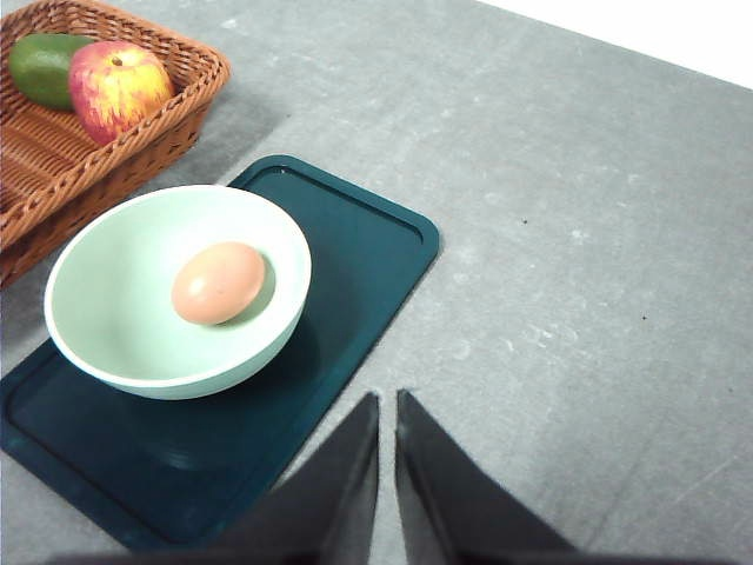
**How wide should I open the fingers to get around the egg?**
The breadth of the egg is about 57 mm.

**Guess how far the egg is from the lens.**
The distance between the lens and the egg is 307 mm.

